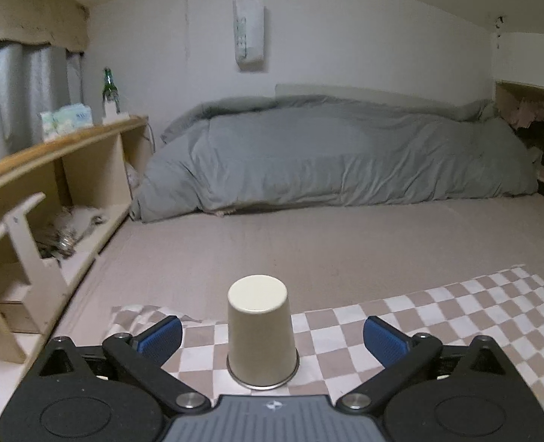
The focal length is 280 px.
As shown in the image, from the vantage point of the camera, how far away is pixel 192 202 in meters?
0.844

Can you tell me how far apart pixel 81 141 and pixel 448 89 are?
1671 millimetres

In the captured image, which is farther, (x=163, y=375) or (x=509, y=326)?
(x=509, y=326)

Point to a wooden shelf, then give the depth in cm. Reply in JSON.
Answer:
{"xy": [48, 174], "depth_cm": 71.2}

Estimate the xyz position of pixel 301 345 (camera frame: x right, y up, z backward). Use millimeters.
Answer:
(36, -149, -314)

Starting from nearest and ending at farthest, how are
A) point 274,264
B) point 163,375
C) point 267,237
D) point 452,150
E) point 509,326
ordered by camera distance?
point 163,375 → point 509,326 → point 274,264 → point 267,237 → point 452,150

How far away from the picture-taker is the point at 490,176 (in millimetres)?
986

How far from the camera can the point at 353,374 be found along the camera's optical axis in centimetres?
26.8

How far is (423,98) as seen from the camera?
1233mm

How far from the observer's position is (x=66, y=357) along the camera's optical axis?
2.67 inches

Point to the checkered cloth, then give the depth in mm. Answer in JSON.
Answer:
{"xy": [443, 317], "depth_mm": 332}

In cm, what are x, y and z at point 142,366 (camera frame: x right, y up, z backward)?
(-3.9, -4.3, -7.0)

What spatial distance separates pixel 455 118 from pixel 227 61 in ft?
3.870

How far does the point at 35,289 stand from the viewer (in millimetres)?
339

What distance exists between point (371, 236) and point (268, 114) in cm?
61.4

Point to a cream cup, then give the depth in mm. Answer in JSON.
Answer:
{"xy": [261, 332], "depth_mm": 241}

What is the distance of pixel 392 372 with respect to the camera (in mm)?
66

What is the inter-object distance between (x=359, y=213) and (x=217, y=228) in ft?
1.440

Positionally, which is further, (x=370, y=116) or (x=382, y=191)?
(x=370, y=116)

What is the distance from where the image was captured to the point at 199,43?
1008 mm

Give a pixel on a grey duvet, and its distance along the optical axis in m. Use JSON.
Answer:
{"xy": [330, 155], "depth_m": 0.917}
